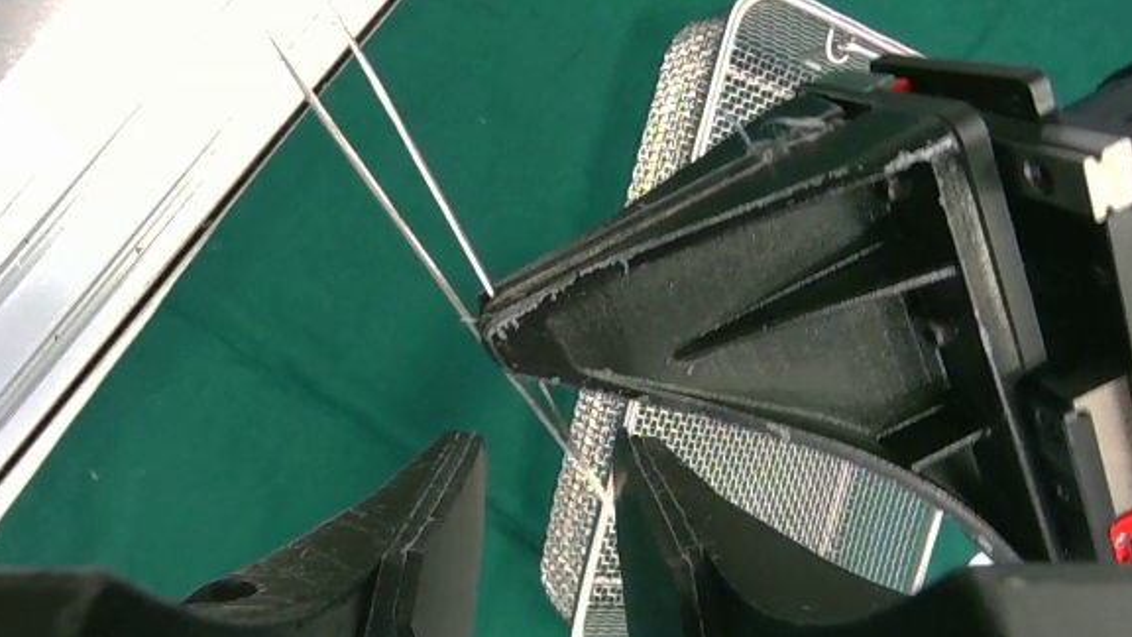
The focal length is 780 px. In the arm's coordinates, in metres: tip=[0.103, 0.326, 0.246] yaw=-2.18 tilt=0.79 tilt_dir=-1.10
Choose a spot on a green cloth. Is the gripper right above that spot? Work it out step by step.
Green cloth: pixel (303, 358)
Going straight down, the gripper lands at: (319, 291)
Offset right in the picture ≈ -0.008 m
Offset up in the picture ≈ -0.032 m
Picture right, in the arm's axes = (cos(yaw), sin(yaw)) = (cos(-2.18), sin(-2.18)) = (-0.572, -0.820)
Picture up, in the arm's axes = (-sin(yaw), cos(yaw)) = (0.820, -0.572)
Move = offset right × picture right + offset up × picture up = -0.008 × (-0.572, -0.820) + (-0.032) × (0.820, -0.572) = (-0.022, 0.025) m
New position = tip + move = (0.103, 0.326) + (-0.022, 0.025) = (0.081, 0.351) m
Distance to move = √((-0.022)² + 0.025²) = 0.033 m
Lined up (within 0.02 m)? 0.033 ≥ 0.02, so no
